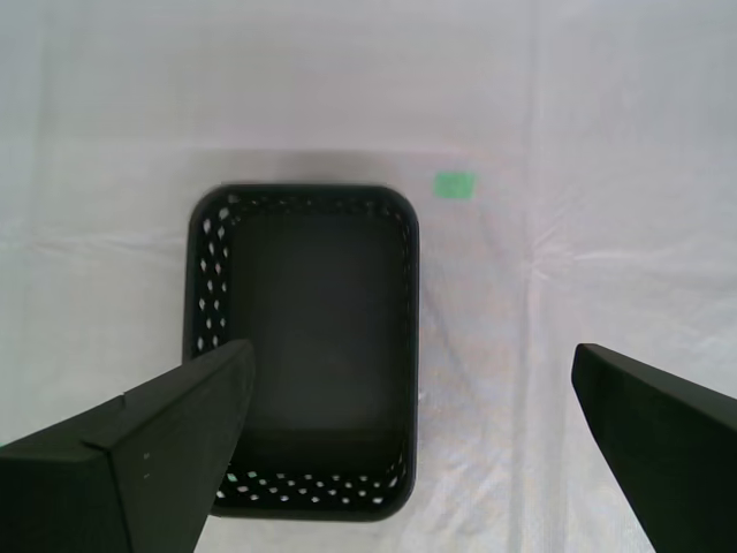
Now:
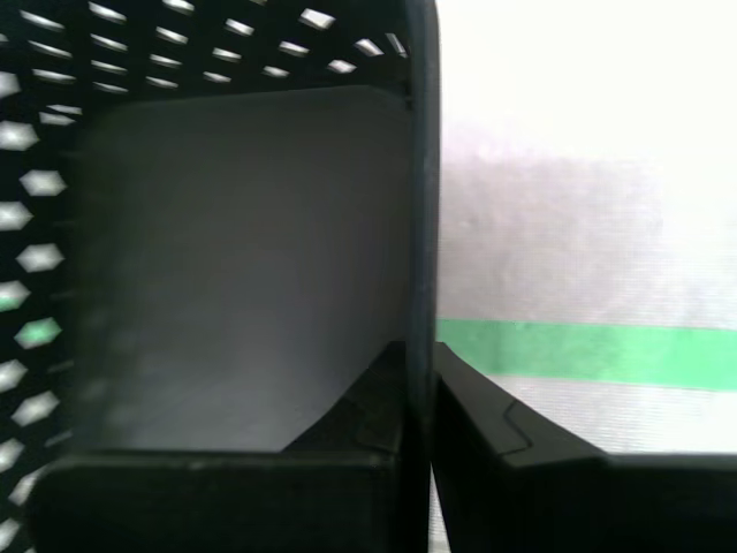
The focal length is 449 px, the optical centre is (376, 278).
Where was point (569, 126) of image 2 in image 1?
[166, 354]
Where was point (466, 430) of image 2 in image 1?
on the gripper
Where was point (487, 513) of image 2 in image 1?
on the gripper
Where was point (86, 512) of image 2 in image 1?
on the gripper
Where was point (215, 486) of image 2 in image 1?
on the gripper
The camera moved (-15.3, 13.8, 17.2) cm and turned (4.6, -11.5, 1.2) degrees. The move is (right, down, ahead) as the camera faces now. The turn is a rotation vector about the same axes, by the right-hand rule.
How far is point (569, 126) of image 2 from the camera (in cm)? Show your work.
Match in image 1: (166, 354)
Lens distortion: small
Without the rotation = (166, 354) rotated by (-4.6, 11.5, -1.2) degrees = (267, 388)
Disparity in x = 267 - 569 = -302 px
Pixels from centre = 267 - 376 = -109 px
Depth = (focal length × move right - pixels from centre × move ahead) / disparity = (449 × (-15.3) - (-109) × 17.2) / (-302) = (-6869.7 - (-1874.8)) / (-302) = -4994.9 / (-302) = 16.5 cm
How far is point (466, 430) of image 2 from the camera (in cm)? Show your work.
Match in image 1: it moves with the camera, so can't triangulate
Depth ≈ 6.8 cm
